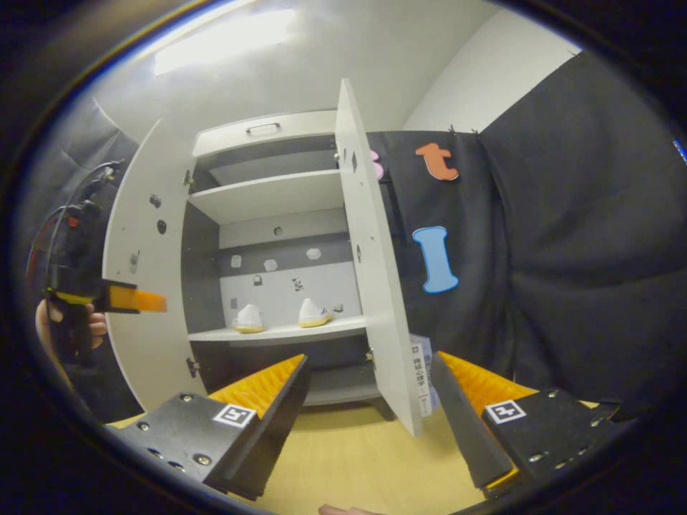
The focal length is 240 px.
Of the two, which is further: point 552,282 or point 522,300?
point 522,300

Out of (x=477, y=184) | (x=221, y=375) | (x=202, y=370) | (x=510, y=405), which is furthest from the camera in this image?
(x=477, y=184)

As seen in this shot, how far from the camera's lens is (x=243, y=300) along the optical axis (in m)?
0.768

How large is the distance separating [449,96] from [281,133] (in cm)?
143.5

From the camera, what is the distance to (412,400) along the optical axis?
0.726ft

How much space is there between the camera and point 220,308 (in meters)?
0.724

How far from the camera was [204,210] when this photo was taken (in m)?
0.681

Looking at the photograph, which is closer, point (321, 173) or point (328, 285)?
point (321, 173)

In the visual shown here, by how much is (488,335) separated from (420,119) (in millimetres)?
1967

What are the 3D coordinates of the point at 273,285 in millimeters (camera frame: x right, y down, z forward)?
(-252, 113, 790)

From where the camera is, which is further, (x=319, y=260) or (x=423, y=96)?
(x=423, y=96)

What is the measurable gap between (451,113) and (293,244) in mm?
1513

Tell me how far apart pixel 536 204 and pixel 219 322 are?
4.523 ft

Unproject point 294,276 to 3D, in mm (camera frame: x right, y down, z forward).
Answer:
(-176, 76, 804)

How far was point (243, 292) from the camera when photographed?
2.538 feet

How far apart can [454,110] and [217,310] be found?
1900mm

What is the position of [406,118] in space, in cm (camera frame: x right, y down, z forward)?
(57.2, -155.9, 179.5)

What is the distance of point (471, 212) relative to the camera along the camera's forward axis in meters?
0.928

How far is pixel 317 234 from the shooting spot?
84.5 centimetres

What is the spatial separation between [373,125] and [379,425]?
8.092ft

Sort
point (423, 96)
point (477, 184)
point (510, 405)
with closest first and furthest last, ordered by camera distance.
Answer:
point (510, 405), point (477, 184), point (423, 96)

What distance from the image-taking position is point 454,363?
11.3cm

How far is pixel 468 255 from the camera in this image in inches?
35.26
